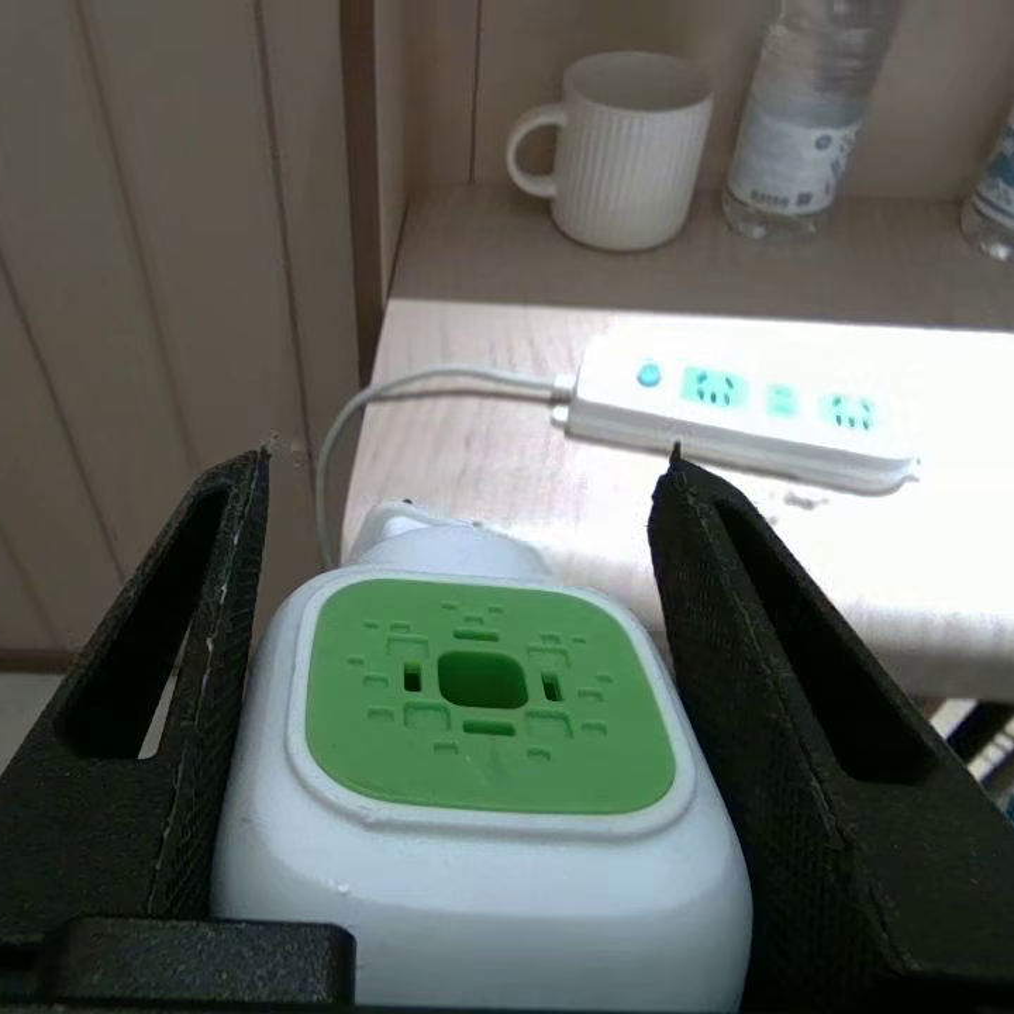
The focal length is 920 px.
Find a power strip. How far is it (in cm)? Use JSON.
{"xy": [806, 427], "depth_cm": 44.0}
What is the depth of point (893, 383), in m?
0.503
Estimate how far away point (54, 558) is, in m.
1.049
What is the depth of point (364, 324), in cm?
55.6
